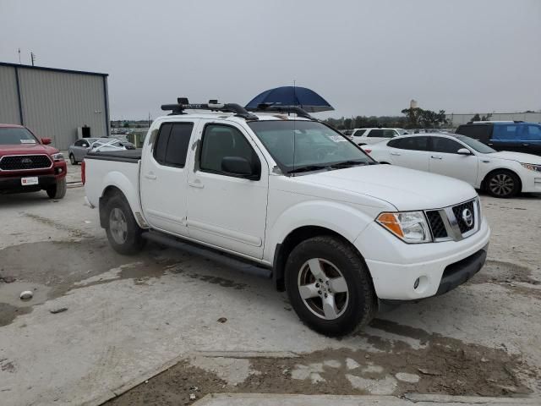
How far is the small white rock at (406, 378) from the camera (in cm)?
303.9
